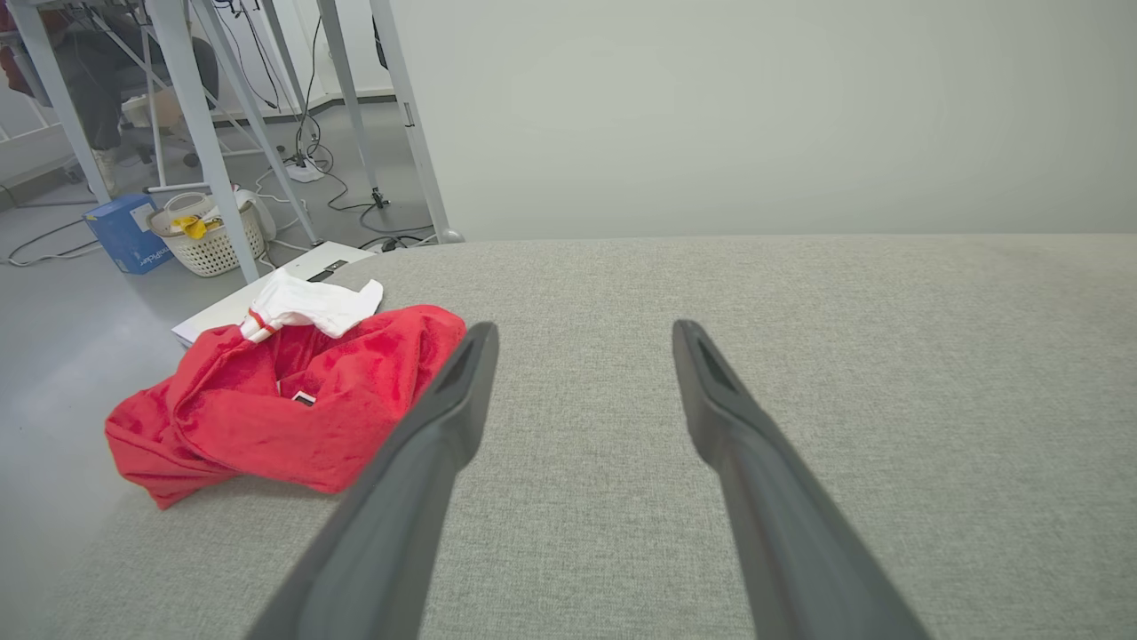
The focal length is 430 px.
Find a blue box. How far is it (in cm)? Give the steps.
Pixel: (131, 243)
Endpoints: (114, 200), (150, 269)
Span in pixels = sqrt((150 - 114)^2 + (269 - 200)^2) = 78 px
Real span: about 19.5 cm
Distance = focal length * real span / span in pixels = 430 * 19.5 / 78 = 107.5 cm
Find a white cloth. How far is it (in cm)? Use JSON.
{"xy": [290, 294], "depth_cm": 31.0}
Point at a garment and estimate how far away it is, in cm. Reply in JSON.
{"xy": [210, 428], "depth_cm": 21.5}
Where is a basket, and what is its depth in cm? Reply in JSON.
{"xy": [207, 256], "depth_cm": 105.9}
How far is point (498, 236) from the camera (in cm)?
70.9
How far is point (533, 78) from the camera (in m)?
0.55
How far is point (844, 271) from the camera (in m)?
0.35
